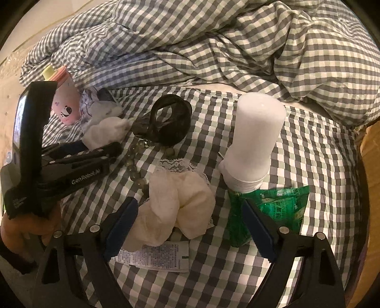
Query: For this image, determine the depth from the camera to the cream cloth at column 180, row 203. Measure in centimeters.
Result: 10.9 cm
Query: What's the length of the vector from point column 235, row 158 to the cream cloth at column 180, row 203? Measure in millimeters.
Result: 56 mm
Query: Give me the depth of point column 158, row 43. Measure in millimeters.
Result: 194 mm
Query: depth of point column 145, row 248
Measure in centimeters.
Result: 11.8 cm
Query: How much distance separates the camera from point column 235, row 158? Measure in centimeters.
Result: 11.0 cm
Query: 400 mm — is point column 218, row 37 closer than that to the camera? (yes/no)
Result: yes
